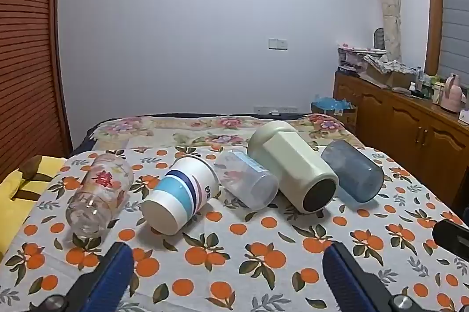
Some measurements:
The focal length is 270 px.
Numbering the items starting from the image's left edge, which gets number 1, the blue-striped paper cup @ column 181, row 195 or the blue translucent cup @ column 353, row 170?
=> the blue-striped paper cup
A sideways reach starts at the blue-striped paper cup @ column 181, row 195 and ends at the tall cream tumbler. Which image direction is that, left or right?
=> right
